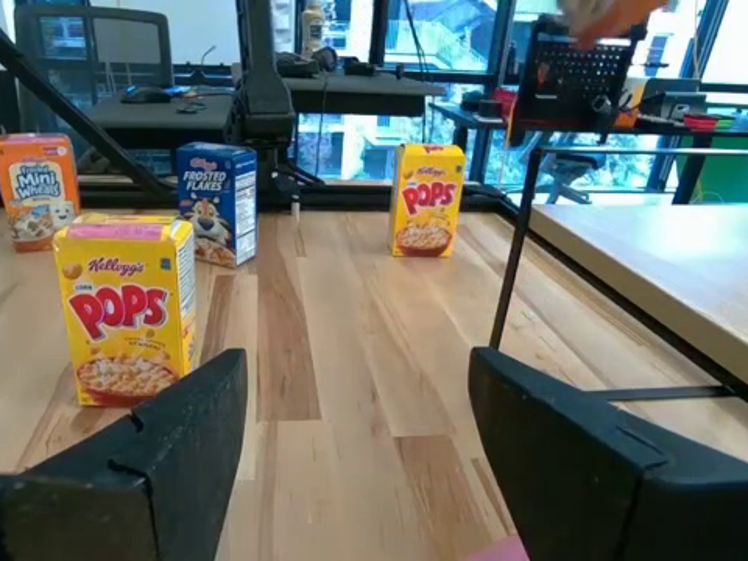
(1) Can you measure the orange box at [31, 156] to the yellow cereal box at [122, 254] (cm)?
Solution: 32.3cm
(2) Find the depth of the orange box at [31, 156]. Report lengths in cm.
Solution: 53.2cm
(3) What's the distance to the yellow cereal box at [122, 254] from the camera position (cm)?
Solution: 29.6cm
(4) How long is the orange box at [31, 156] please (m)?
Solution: 0.126m
